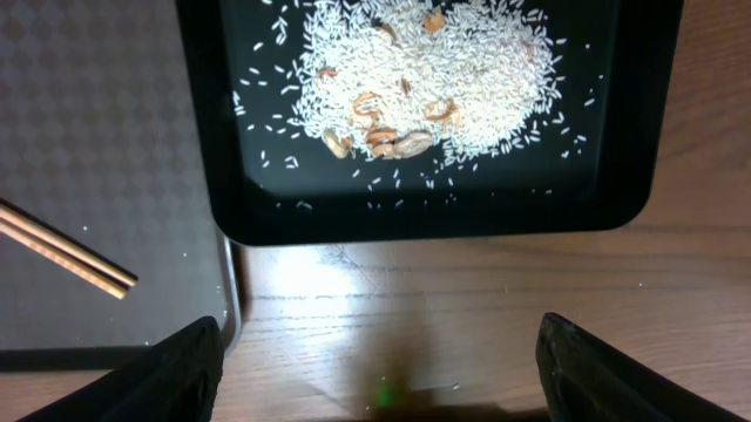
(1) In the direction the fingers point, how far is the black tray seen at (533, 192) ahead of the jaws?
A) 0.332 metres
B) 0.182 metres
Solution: B) 0.182 metres
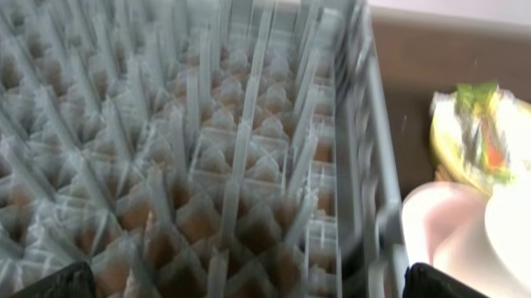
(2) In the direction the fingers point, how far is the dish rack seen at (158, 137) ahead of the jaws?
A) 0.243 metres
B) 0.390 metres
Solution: A) 0.243 metres
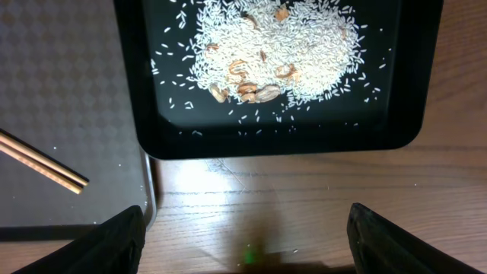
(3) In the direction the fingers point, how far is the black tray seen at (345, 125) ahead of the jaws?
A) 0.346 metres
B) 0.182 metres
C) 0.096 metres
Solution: B) 0.182 metres
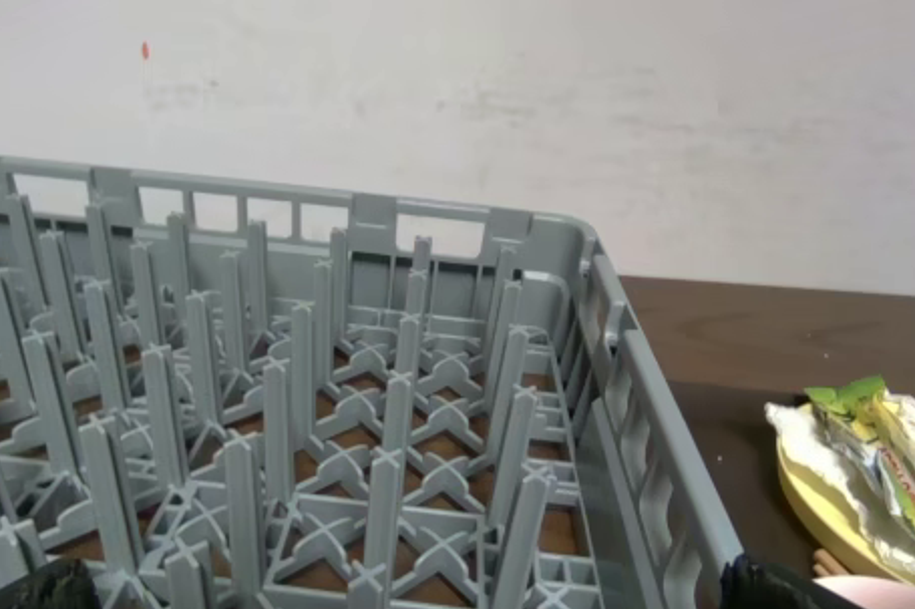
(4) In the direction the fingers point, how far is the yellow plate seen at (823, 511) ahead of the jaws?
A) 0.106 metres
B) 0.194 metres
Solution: B) 0.194 metres
